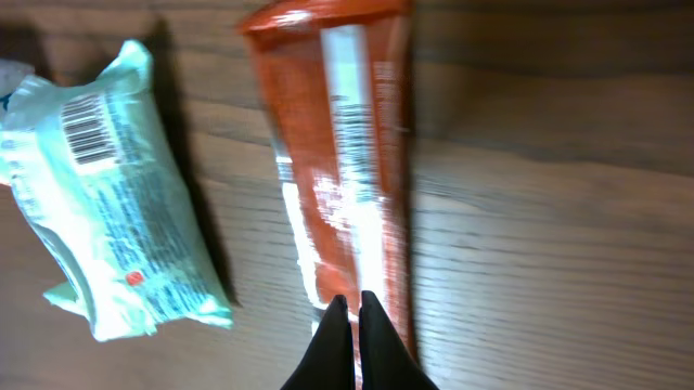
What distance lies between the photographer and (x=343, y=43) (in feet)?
0.364

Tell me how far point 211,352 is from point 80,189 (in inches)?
4.61

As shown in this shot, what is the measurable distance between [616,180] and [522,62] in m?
0.047

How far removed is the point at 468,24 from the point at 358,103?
0.133 feet

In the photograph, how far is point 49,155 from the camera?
0.121m

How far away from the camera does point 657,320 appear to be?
120 mm

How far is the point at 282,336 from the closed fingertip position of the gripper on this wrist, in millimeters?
93

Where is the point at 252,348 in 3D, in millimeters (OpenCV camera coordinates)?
(-48, 82, 185)

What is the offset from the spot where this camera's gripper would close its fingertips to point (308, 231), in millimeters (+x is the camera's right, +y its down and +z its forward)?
(-14, -20, 48)

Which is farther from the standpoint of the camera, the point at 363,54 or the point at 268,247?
the point at 268,247

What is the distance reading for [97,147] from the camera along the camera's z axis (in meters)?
0.123

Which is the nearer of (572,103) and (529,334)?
(572,103)

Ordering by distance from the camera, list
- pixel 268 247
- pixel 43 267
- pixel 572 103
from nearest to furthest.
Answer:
pixel 572 103 → pixel 268 247 → pixel 43 267

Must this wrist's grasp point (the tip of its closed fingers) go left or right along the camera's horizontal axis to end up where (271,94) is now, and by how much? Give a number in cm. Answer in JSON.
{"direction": "left", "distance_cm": 2.6}

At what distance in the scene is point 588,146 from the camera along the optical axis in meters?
0.107

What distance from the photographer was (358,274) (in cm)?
14.2

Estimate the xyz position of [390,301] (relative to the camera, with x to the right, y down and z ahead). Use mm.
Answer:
(19, 44, 144)

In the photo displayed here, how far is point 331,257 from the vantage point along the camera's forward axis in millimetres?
143

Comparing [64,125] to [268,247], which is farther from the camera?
[268,247]

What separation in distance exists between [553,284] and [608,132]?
0.183 ft

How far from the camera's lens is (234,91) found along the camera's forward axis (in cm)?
13.4

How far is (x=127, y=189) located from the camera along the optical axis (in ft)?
0.423

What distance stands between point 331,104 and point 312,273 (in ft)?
0.237

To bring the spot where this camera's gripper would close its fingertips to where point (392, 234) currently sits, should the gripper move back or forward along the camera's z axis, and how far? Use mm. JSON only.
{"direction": "forward", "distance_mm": 39}

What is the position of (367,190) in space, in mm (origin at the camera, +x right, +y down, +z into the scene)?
(8, -1, 128)

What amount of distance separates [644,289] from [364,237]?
0.317 ft

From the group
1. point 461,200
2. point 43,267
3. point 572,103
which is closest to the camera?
point 572,103
